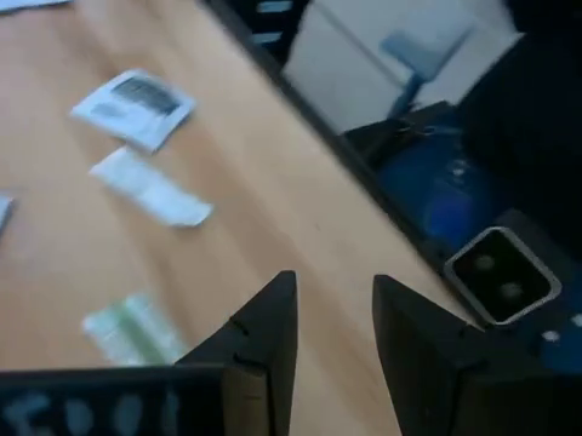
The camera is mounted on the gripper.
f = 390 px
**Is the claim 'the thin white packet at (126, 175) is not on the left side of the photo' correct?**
no

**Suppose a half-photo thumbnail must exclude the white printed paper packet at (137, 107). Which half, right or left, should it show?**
right

